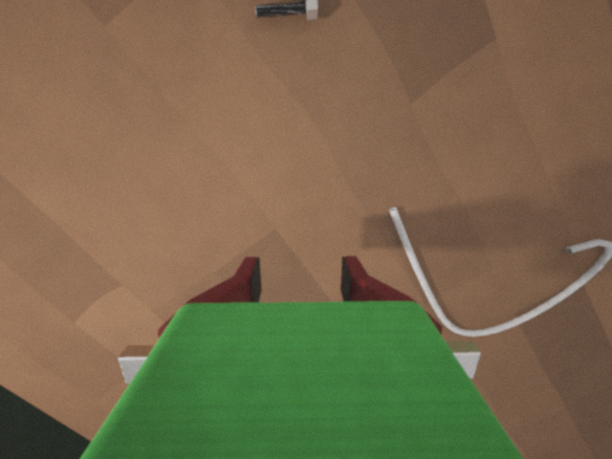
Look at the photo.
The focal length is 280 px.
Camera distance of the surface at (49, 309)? approximately 20.4 centimetres
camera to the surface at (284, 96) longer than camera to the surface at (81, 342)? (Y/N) N
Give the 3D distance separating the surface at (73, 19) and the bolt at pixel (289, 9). approximately 11.2 centimetres
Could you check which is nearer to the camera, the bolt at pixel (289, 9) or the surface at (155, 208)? the bolt at pixel (289, 9)
